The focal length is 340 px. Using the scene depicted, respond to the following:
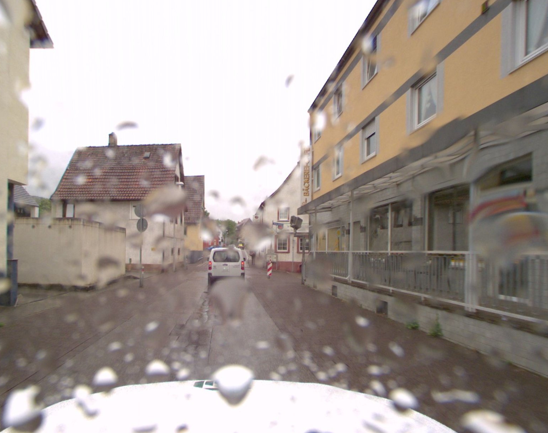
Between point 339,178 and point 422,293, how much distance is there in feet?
31.5

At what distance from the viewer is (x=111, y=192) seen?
23.2 meters

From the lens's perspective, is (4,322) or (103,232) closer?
(4,322)

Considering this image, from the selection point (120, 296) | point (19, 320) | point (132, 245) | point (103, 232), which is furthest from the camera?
point (132, 245)

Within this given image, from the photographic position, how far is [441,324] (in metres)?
6.20

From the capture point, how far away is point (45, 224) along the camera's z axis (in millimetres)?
10944

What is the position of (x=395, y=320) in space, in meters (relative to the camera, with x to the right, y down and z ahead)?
(2.45, 2.17, 7.58)

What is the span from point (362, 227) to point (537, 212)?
23.8 ft

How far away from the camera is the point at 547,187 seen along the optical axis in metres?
6.39

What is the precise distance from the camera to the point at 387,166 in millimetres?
8149

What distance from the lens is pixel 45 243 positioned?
36.6ft

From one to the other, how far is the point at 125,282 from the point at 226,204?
26.1ft

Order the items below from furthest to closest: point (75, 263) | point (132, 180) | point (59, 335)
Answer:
point (132, 180)
point (75, 263)
point (59, 335)

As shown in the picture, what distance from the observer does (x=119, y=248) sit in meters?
16.0

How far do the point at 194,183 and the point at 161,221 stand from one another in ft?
67.6

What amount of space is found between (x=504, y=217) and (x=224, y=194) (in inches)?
610

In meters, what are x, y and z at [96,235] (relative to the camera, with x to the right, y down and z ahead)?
(-7.17, 0.70, 12.80)

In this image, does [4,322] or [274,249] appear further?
[274,249]

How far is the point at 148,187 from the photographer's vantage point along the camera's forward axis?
78.8ft

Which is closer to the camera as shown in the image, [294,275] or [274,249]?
[294,275]

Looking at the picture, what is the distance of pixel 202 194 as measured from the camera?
42007 millimetres

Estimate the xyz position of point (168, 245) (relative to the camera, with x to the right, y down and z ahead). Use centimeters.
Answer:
(-765, 205, 2353)

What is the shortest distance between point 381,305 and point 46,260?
1075 centimetres
